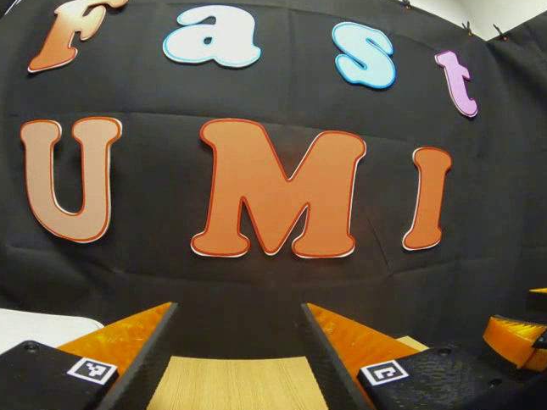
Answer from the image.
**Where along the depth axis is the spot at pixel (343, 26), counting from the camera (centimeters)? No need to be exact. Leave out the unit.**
58

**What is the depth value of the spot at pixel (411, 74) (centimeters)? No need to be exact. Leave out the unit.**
62

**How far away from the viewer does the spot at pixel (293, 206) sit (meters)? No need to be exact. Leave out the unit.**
0.56

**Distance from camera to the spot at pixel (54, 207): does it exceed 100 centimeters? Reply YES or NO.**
NO

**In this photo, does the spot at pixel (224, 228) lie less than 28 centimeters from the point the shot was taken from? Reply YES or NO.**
NO

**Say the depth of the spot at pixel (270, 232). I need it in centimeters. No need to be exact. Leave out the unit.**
55

